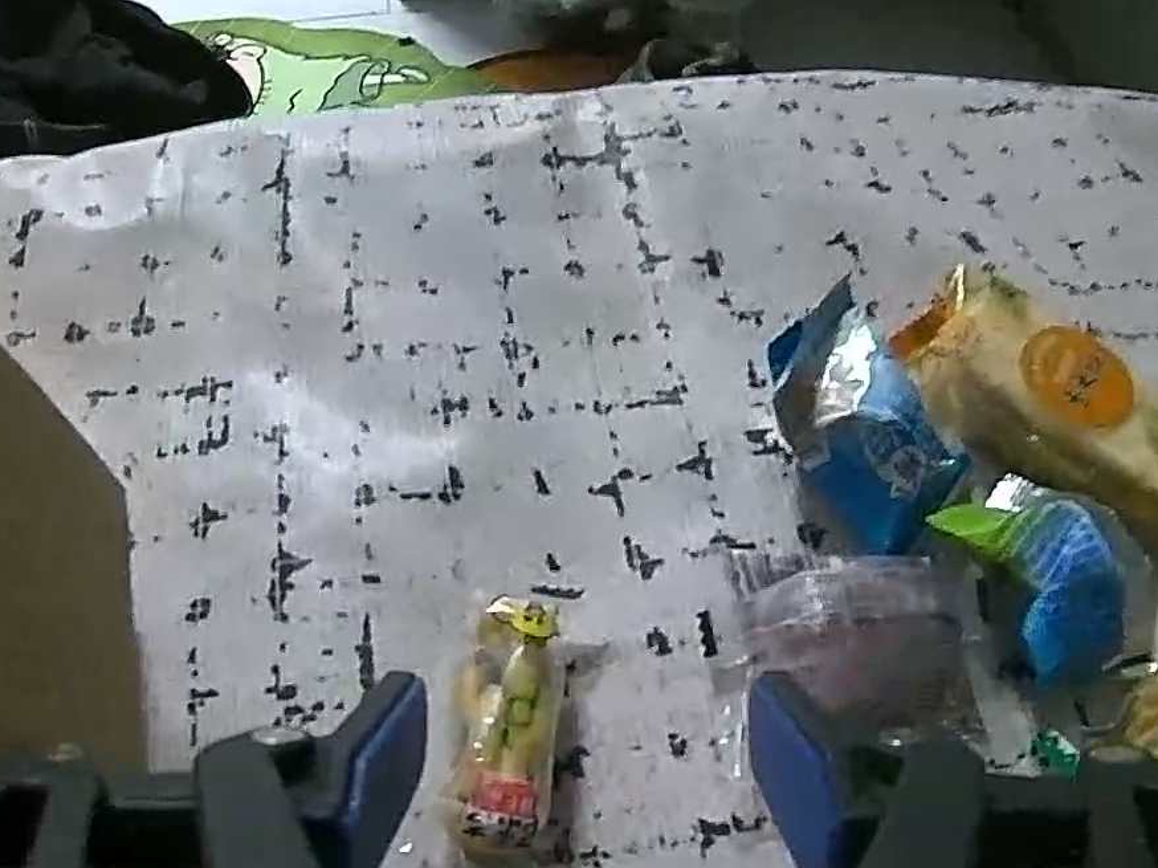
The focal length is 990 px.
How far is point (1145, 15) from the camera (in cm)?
105.1
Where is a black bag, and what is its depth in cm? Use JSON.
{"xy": [32, 56], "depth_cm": 77.2}
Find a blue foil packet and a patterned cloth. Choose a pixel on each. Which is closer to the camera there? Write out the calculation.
Blue foil packet: at (849, 408), depth: about 21.3 cm
Patterned cloth: at (400, 367), depth: about 24.5 cm
Compare the depths: 21.3 < 24.5
Answer: blue foil packet
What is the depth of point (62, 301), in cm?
24.8
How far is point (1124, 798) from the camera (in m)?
0.082
